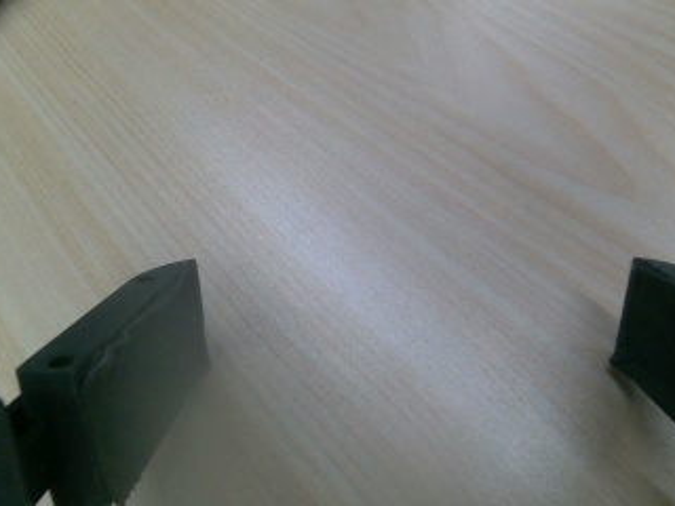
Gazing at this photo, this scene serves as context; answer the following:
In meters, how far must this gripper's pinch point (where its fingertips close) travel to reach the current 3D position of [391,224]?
0.014

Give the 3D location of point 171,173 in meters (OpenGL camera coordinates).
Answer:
(-0.044, 0.021, -0.126)

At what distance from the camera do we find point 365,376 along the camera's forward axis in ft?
0.320

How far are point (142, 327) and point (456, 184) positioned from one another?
3.26 inches

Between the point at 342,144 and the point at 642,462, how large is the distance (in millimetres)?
101

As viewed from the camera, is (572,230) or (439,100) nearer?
(572,230)

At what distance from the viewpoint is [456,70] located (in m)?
0.137

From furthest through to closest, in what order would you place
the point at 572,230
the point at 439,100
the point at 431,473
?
1. the point at 439,100
2. the point at 572,230
3. the point at 431,473

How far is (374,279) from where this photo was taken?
0.108 meters

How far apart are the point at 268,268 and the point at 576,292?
7.2 centimetres

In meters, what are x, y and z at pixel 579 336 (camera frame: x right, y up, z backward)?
(0.053, -0.018, -0.098)

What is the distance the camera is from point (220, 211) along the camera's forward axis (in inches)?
4.71

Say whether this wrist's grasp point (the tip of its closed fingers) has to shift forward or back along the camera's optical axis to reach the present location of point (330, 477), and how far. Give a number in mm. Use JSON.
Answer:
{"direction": "back", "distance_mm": 22}

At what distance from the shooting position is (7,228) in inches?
4.81

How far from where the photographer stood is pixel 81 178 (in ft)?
0.420

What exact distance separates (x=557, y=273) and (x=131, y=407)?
0.091m

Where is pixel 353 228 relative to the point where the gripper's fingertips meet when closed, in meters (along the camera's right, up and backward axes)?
(-0.012, 0.012, -0.003)

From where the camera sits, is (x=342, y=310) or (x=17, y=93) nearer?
(x=342, y=310)

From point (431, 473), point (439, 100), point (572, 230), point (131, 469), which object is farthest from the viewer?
point (439, 100)

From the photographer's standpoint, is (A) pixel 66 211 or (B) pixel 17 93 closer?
(A) pixel 66 211

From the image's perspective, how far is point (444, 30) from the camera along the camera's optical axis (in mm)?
145

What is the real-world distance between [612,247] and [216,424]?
0.099m

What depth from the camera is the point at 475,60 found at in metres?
0.138

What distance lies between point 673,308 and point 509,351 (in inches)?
1.36

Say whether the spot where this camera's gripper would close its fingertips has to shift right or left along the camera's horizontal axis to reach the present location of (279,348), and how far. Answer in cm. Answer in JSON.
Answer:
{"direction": "left", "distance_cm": 2.9}

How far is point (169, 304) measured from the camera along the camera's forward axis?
76mm

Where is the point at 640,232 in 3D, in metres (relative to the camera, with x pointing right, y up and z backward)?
(0.075, 0.005, -0.108)
